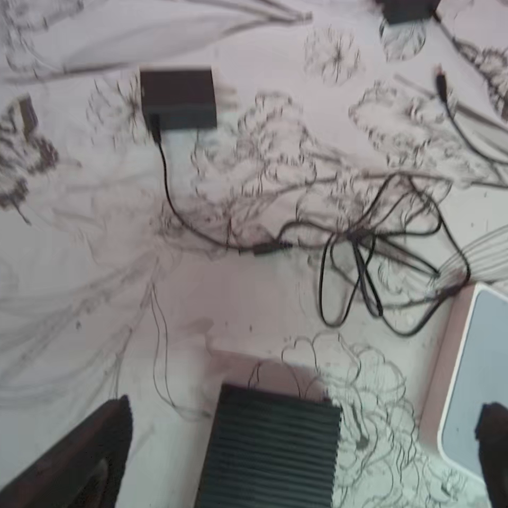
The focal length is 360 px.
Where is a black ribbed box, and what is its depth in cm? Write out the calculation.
Location: (264, 499)
Endpoints: (204, 464), (332, 487)
Size in the image = sqrt((332 - 204)^2 + (487 - 464)^2) = 130 px
Real size: about 6.5 cm
Depth = focal length * real size / size in the image = 360 * 6.5 / 130 = 18.0 cm
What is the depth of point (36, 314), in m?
0.203
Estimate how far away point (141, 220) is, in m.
0.233
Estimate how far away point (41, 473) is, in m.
0.068
